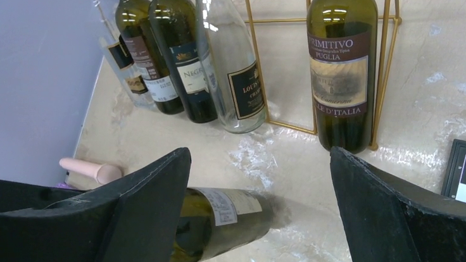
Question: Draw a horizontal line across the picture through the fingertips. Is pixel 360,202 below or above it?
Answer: Below

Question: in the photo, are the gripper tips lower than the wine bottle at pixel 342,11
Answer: Yes

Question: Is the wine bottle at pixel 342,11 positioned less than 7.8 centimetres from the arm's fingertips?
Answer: No

